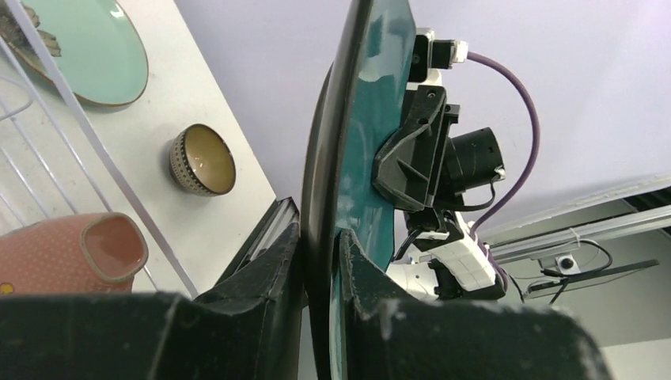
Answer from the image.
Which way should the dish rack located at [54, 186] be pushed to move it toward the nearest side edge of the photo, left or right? Left.
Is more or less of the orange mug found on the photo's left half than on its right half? More.
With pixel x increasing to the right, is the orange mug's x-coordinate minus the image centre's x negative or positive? Negative.
